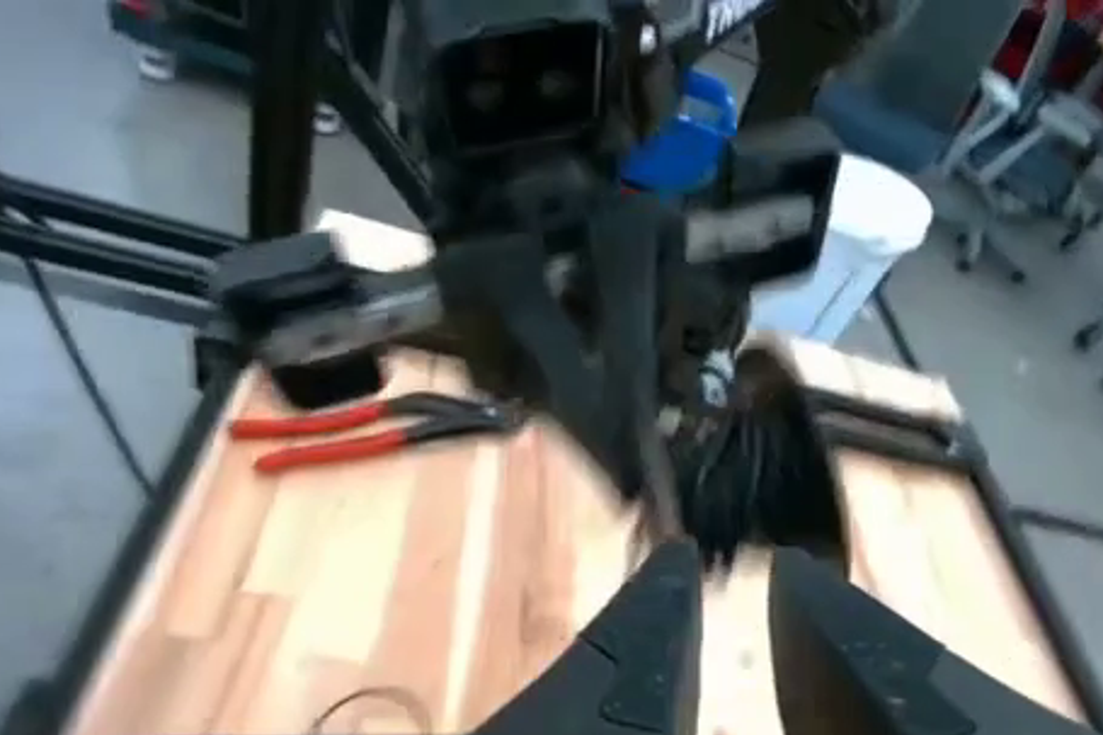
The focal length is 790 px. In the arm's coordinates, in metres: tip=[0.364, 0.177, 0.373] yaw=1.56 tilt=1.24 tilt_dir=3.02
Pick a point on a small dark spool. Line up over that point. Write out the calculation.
Small dark spool: pixel (759, 486)
Spot straight below the gripper: below the picture
Gap right in the picture ≈ 0.019 m
Gap up in the picture ≈ 0.052 m
Picture right, in the arm's axes = (cos(yaw), sin(yaw)) = (cos(1.56), sin(1.56)) = (0.011, 1.000)
Picture up, in the arm's axes = (-sin(yaw), cos(yaw)) = (-1.000, 0.011)
Move = gap right × picture right + gap up × picture up = 0.019 × (0.011, 1.000) + 0.052 × (-1.000, 0.011) = (-0.052, 0.020) m
Goal = tip + move = (0.364, 0.177) + (-0.052, 0.020) = (0.312, 0.197) m
Length of the move = √((-0.052)² + 0.020²) = 0.056 m
Already lined up (within 0.02 m)? 0.056 ≥ 0.02, so no
